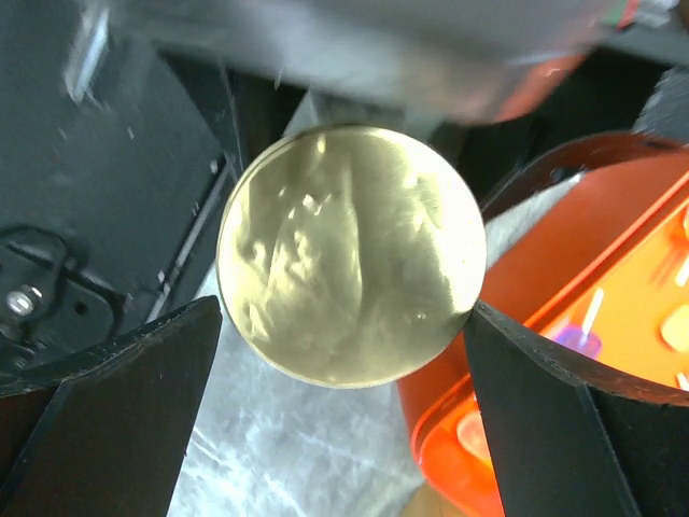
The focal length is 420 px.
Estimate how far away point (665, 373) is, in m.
0.213
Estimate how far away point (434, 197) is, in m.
0.123
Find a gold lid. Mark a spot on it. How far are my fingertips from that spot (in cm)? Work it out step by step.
Where the fingertips would meet: at (337, 309), depth ≈ 14.9 cm
Gold lid: at (352, 241), depth ≈ 12.6 cm
Ahead = object depth - fingertip depth = 12.6 - 14.9 = -2.3 cm
Right of the fingertips ≈ 0.5 cm
Down from the fingertips ≈ -2.3 cm
Straight-line distance = √(ahead² + right² + down²) = √((-2.3)² + 0.5² + (-2.3)²) = 3.3 cm
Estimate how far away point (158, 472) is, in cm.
10.6
